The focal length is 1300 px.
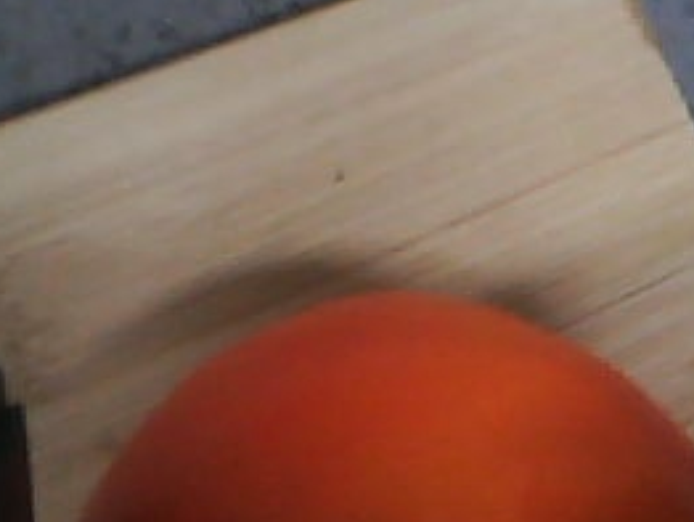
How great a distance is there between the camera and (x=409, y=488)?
0.114m

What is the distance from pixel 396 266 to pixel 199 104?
0.033 metres

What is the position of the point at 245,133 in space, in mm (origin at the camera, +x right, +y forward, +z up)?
(-13, 170, 17)

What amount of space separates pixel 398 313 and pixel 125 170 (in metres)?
0.051

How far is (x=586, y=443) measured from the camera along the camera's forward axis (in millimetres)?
119

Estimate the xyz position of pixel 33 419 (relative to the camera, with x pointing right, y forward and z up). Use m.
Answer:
(-0.038, 0.161, -0.019)

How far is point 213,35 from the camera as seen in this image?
7.33 inches

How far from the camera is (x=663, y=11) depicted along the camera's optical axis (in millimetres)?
200

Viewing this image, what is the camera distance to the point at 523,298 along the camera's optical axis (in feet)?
0.570

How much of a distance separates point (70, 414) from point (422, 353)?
0.186ft

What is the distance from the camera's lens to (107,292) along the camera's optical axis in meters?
0.165

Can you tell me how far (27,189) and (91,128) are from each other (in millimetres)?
11

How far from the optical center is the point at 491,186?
175mm

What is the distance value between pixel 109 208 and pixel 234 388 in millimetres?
47

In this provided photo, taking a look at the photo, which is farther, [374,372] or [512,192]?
[512,192]

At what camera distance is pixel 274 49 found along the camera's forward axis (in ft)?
0.562

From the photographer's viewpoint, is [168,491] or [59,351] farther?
[59,351]

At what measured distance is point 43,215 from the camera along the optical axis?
0.539 feet

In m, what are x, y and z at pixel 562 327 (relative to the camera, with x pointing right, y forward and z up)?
(0.029, 0.174, -0.009)

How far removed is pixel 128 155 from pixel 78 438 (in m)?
0.035

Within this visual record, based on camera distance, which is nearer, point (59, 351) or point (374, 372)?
point (374, 372)
